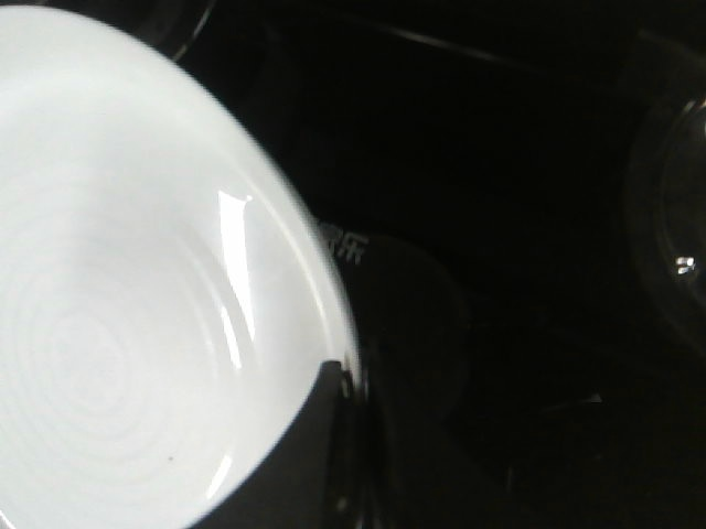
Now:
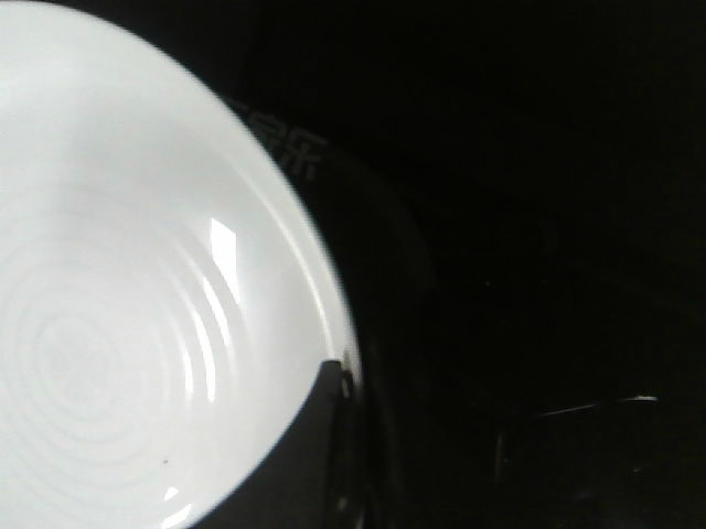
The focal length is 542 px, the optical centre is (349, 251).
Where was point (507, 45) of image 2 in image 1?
[478, 185]
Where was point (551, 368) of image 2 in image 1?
[510, 385]
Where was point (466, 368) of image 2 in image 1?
[456, 385]
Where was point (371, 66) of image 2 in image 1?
[395, 195]
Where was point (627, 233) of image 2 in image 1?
[554, 299]
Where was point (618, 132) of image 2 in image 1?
[546, 238]
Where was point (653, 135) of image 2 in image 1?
[567, 240]
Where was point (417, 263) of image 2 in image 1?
[425, 317]
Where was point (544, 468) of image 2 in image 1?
[508, 451]
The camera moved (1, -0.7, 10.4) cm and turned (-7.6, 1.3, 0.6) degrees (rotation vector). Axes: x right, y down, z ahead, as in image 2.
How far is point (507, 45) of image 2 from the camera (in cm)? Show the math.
Match in image 1: (478, 185)
Lens distortion: small
With the camera's turn undone = (478, 185) rotated by (7.6, -1.3, -0.6) degrees = (467, 110)
Shift in y = 110 − 45 = 65 px
Pixels from centre = 110 − 251 = -141 px
Depth = (focal length × move down − pixels from centre × move ahead) / shift = (542 × (-0.7) − (-141) × 10.4) / 65 = (-379.4 − (-1466.4)) / 65 = 1087 / 65 = 16.7 cm
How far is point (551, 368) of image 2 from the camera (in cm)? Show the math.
Match in image 1: (510, 385)
Lens distortion: small
With the camera's turn undone = (510, 385) rotated by (7.6, -1.3, -0.6) degrees = (494, 309)
Shift in y = 309 − 368 = -59 px
Pixels from centre = 309 − 251 = 58 px
Depth = (focal length × move down − pixels from centre × move ahead) / shift = (542 × (-0.7) − 58 × 10.4) / (-59) = (-379.4 − 603.2) / (-59) = -982.6 / (-59) = 16.7 cm
